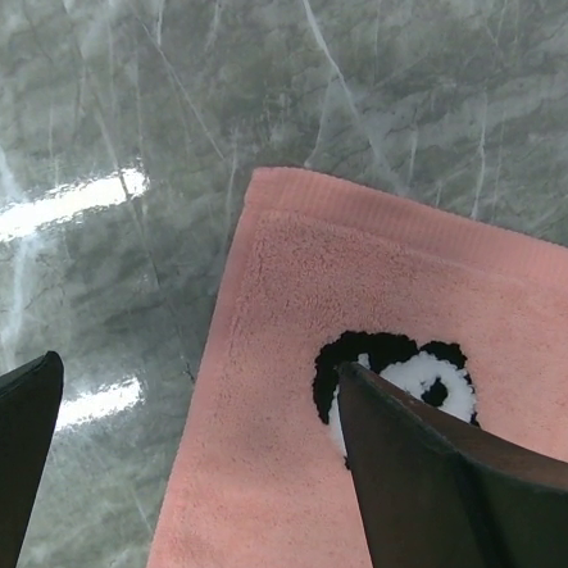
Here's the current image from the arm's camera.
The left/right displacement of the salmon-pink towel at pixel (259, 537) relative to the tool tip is 2.3 centimeters to the right.
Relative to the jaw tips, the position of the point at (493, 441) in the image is lower.
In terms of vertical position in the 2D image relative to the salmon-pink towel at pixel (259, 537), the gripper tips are further up.
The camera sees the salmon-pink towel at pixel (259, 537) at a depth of 19.9 centimeters.
